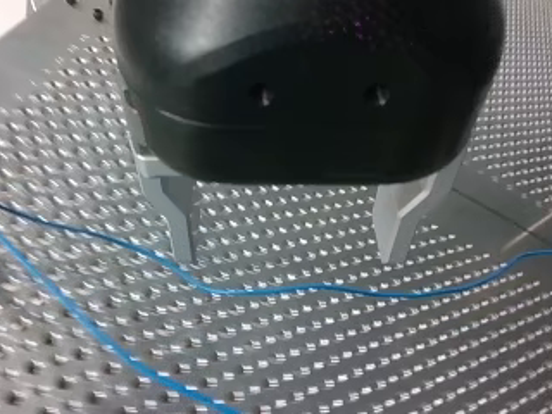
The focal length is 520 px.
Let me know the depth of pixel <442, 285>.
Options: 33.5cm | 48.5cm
48.5cm
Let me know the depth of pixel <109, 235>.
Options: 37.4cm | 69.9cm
37.4cm
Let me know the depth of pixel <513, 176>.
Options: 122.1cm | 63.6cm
63.6cm
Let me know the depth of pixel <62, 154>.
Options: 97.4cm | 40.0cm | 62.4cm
40.0cm
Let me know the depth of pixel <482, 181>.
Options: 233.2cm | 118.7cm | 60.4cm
60.4cm
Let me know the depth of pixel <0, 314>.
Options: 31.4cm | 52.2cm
31.4cm
